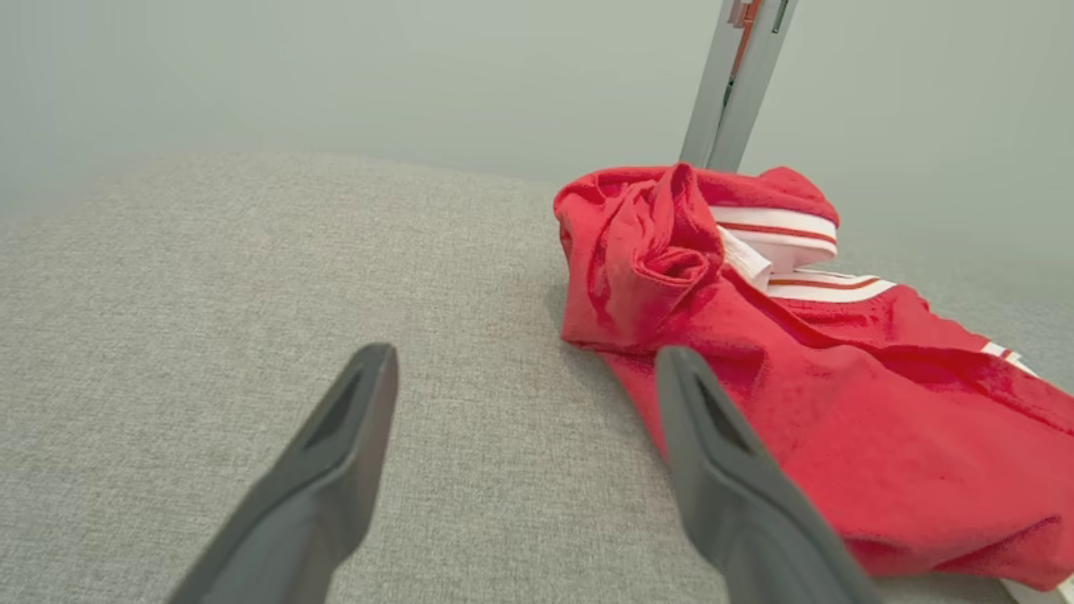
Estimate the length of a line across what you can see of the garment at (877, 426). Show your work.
Physical size ~ 23.8 cm
Edge pixels: (566, 186), (1070, 575)
Apparent size = sqrt((1070 - 566)**2 + (575 - 186)**2) = 637 px
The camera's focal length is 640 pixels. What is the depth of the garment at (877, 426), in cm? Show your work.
Depth = focal length * physical size / apparent size = 640 * 23.8 / 637 = 23.9 cm
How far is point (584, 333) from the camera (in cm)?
28.3
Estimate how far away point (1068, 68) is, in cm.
71.1
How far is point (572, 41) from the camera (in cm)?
72.4
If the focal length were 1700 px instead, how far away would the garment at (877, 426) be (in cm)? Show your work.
Depth = focal length * physical size / apparent size = 1700 * 23.8 / 637 = 63.5 cm
